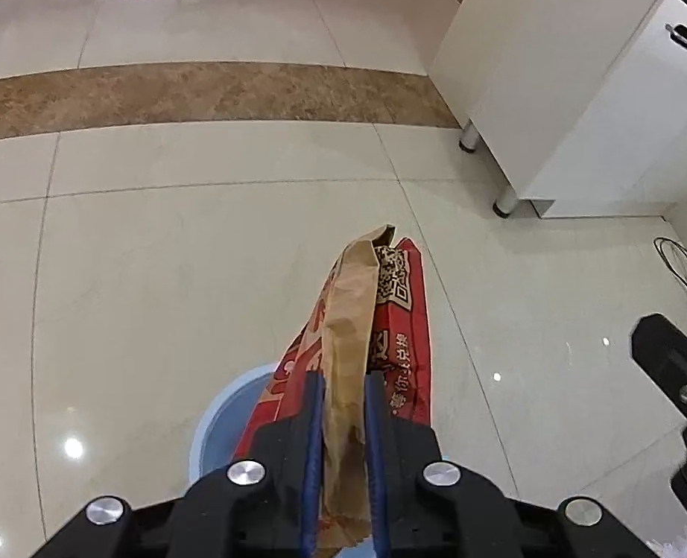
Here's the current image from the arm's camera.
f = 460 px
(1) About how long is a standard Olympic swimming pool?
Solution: 50 metres
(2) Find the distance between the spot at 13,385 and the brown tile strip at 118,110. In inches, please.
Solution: 26.5 inches.
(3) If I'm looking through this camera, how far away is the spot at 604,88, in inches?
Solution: 29.0 inches.
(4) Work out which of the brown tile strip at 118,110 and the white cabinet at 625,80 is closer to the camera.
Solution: The white cabinet.
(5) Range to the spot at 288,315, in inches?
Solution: 31.2 inches.
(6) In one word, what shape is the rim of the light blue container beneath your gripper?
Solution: Round
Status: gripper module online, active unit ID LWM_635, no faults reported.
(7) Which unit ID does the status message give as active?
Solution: LWM_635
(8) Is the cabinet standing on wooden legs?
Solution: No, the cabinet's legs are silver metal with dark feet.
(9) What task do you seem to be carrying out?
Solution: You seem to be dropping a crumpled paper bag into, or lifting it out of, a light blue container.
